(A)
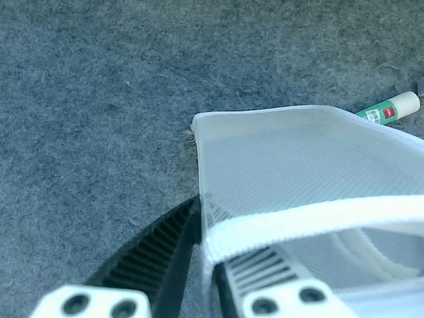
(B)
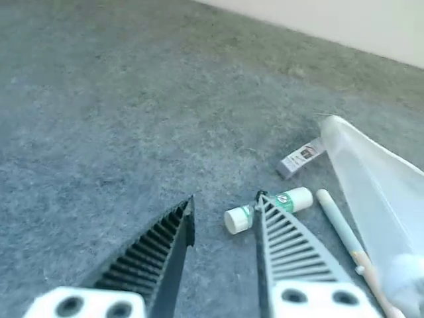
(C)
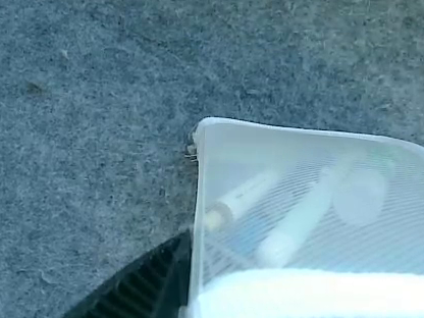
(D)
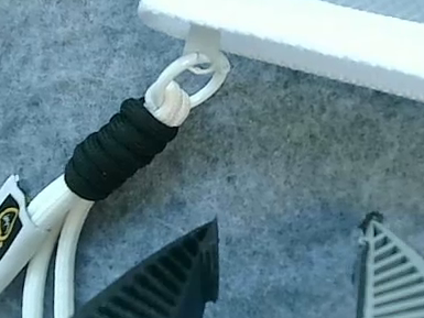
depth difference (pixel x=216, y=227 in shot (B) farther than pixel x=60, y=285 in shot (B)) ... 4.1 centimeters
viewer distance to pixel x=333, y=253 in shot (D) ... 12.9 centimeters
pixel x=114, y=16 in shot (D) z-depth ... 15.2 centimeters
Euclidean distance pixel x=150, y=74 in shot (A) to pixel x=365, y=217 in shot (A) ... 24.4 centimeters
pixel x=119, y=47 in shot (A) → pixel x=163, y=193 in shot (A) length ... 15.1 centimeters
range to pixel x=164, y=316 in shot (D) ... 9.9 centimeters
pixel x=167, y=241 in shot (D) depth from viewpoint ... 14.4 centimeters
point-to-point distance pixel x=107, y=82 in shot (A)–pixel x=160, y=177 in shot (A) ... 10.8 centimeters
